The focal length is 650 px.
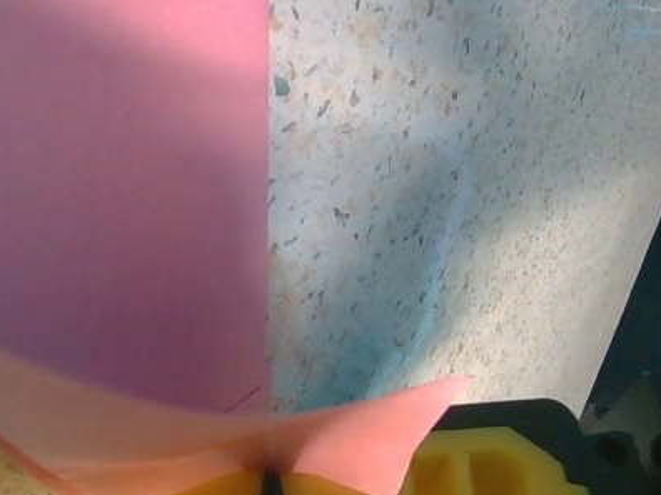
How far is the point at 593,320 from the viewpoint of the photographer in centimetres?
47.7

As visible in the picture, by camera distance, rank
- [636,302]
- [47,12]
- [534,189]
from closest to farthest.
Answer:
[47,12] → [534,189] → [636,302]

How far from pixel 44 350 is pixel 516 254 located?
19.4cm

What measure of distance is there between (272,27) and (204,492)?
0.208ft

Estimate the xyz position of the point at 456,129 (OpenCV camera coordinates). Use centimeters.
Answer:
(2.9, -2.8, 15.8)

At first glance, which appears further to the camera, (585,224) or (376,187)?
(585,224)

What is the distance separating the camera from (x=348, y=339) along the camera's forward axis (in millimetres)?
148

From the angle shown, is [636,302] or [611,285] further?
[636,302]

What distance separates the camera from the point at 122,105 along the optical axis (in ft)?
0.24

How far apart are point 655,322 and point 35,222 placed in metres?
0.68

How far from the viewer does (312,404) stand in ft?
0.47

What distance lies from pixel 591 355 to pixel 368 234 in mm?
464

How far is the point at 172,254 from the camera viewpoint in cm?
9.0

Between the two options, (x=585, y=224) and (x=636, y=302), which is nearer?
(x=585, y=224)

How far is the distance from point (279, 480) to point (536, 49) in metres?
0.14

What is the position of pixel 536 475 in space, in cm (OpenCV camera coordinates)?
(3.7, 4.2, 12.1)

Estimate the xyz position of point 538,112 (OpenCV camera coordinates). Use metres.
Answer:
(0.063, -0.041, 0.205)

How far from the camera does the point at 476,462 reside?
12.6 centimetres

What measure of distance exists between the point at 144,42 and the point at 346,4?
4.2cm

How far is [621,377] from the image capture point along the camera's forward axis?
669 millimetres

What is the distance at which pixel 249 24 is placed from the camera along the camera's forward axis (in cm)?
8.8

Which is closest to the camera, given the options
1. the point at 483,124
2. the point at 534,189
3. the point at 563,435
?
the point at 563,435

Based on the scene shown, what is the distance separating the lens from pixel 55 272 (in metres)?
0.07
